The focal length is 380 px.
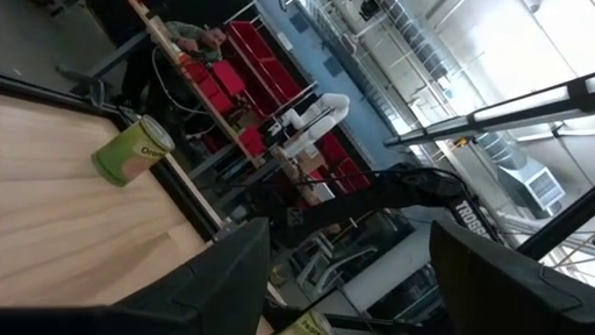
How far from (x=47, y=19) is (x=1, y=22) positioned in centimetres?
88.8

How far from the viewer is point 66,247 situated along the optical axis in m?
0.406

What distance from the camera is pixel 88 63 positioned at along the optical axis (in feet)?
12.283

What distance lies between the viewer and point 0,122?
0.455 meters

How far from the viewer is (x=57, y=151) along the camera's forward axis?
517 mm

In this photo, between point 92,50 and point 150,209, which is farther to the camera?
point 92,50

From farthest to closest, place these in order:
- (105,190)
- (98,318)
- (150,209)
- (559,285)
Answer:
(150,209) → (105,190) → (559,285) → (98,318)

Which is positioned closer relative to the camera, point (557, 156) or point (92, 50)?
point (557, 156)

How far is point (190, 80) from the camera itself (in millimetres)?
3146

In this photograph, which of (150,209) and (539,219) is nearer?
(150,209)

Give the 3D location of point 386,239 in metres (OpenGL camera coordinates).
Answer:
(0.986, -0.790, -4.095)

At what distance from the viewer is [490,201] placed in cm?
424.5

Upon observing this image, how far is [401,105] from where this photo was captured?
15.516 feet

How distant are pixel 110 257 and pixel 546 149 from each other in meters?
3.942

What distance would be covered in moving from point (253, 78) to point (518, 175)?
269.9cm

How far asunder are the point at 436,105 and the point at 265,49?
2.167m

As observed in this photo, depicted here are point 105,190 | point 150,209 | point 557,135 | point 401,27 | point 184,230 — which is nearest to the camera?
point 105,190

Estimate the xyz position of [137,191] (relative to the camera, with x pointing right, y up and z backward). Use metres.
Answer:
(-0.267, -0.040, -0.647)

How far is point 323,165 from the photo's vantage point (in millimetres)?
3490

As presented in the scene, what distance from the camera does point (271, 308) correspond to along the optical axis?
0.776 m

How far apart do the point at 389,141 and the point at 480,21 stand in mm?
1903

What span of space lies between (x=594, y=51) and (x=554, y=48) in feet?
0.870

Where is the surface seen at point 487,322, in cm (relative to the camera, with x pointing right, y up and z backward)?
(3.9, -3.2, -7.4)
